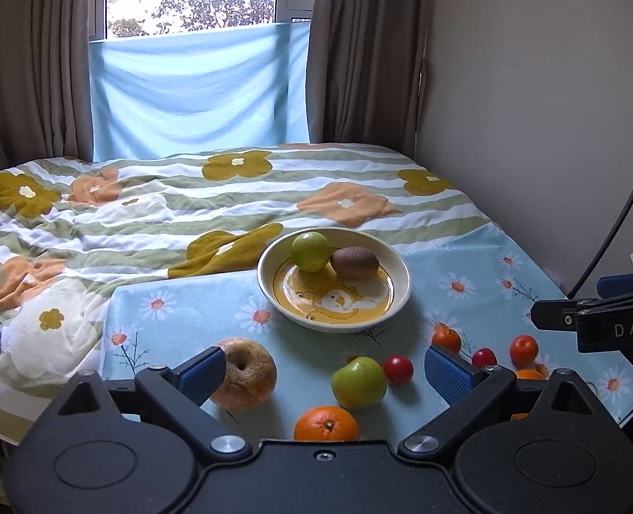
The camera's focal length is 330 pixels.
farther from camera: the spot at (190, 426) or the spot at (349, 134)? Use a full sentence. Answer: Of the spot at (190, 426) and the spot at (349, 134), the one farther from the camera is the spot at (349, 134).
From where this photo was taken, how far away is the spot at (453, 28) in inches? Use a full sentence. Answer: The picture puts the spot at (453, 28) at a depth of 43.3 inches.
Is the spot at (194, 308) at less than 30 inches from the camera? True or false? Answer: True.
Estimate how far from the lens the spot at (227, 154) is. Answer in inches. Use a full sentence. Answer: The z-distance from the camera to the spot at (227, 154) is 50.7 inches.
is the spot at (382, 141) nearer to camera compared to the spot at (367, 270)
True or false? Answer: False.
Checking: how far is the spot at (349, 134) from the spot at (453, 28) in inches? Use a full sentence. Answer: The distance from the spot at (349, 134) to the spot at (453, 28) is 30.5 inches.
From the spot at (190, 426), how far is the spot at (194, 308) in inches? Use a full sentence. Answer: Measured in 3D, the distance from the spot at (190, 426) to the spot at (194, 308) is 14.5 inches.
